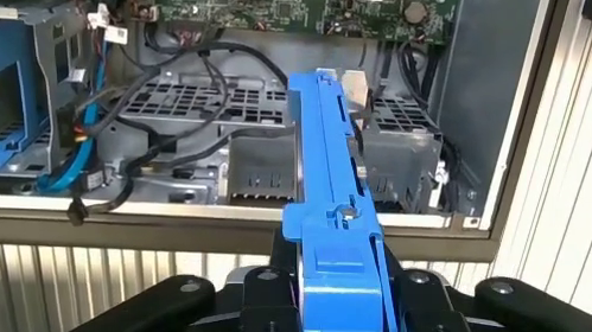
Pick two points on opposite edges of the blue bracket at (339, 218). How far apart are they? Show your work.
Actual size ~ 2.7 cm
Opposite edges: (282, 230), (375, 211)
Size in pixels = sqrt((375 - 282)**2 + (230 - 211)**2) = 95 px
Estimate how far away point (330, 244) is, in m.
0.119
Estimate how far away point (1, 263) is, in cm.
57.0
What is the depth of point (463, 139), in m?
0.430
